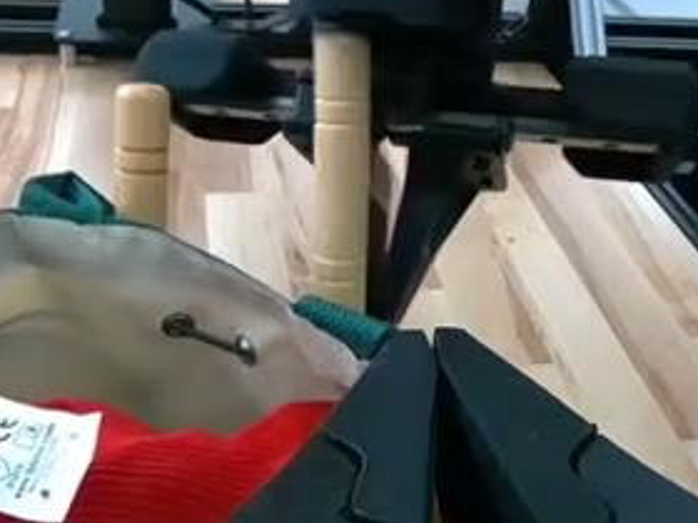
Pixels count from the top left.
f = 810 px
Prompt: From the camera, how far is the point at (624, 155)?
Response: 11.1 inches, roughly.

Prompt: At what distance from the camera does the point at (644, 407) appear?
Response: Maybe 16.3 inches.

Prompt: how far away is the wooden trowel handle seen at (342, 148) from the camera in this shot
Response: 9.9 inches.

